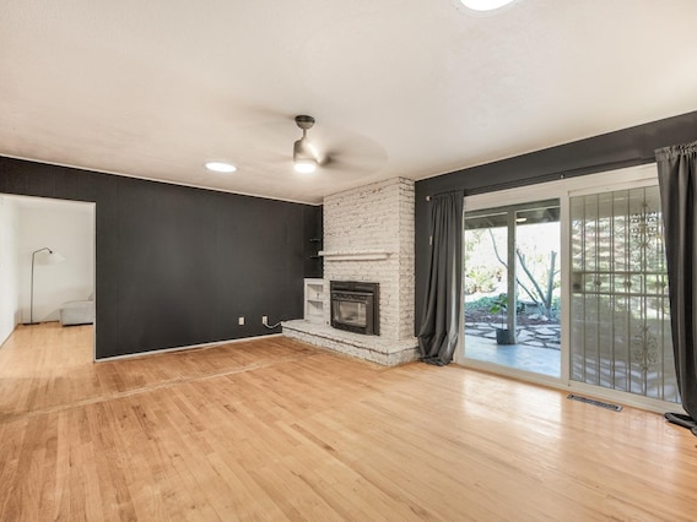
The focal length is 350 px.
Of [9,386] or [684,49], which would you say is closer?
[684,49]

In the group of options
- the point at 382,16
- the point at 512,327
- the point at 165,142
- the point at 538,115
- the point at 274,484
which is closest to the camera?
the point at 382,16

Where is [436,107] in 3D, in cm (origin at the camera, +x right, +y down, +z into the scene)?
(64, -113, 254)

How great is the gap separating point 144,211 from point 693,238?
230 inches

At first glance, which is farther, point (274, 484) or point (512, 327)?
point (512, 327)

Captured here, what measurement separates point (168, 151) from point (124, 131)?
1.80ft

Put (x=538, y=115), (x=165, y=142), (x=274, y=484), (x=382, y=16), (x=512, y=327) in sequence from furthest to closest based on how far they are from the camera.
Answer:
(x=512, y=327) → (x=165, y=142) → (x=538, y=115) → (x=274, y=484) → (x=382, y=16)

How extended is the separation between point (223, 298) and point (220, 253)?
2.33 ft

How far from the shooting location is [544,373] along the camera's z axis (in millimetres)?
3579

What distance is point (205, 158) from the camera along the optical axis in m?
3.90

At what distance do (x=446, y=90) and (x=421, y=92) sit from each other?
0.16m

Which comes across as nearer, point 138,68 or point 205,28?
point 205,28

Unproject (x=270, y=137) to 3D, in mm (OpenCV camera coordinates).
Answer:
(-700, -1115, 3191)

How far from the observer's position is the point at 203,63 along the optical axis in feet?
6.68

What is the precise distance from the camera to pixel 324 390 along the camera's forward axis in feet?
11.3

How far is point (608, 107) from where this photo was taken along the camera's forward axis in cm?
252

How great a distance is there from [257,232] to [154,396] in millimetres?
3097

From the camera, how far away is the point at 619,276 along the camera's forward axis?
3.05 meters

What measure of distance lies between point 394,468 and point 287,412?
45.1 inches

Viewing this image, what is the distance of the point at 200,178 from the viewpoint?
189 inches

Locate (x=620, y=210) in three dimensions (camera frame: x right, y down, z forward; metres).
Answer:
(2.43, -0.45, 3.04)

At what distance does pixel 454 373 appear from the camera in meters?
3.95

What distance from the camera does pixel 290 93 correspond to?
2.36m
